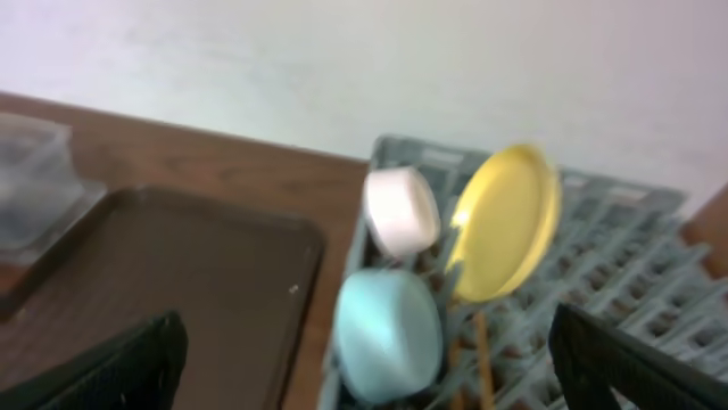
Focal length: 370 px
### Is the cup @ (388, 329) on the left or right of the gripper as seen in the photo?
right

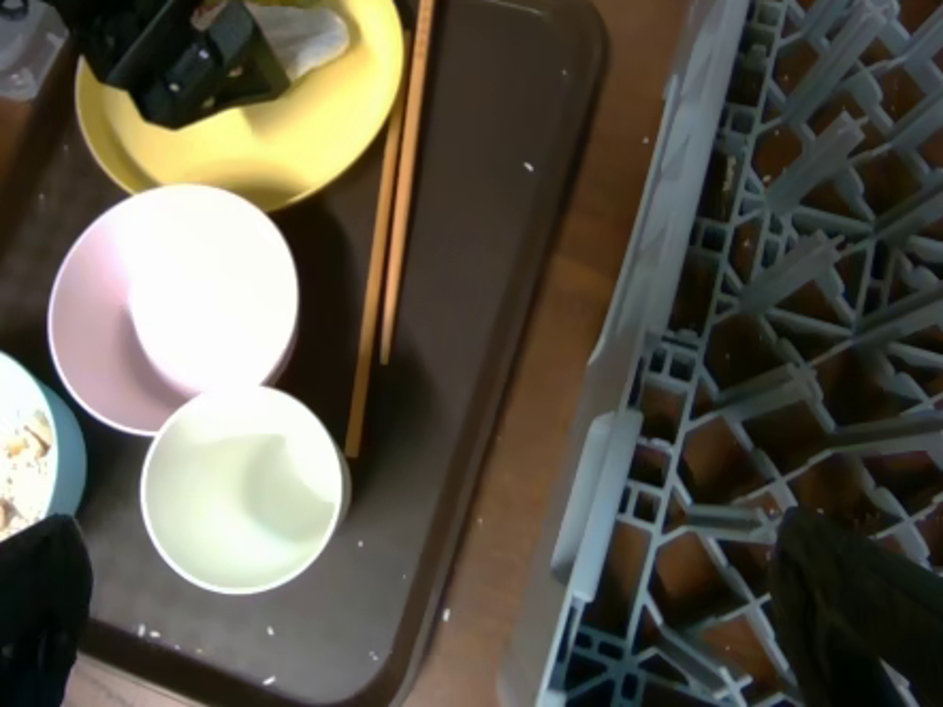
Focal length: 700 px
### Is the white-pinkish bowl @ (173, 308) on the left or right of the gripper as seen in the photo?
left

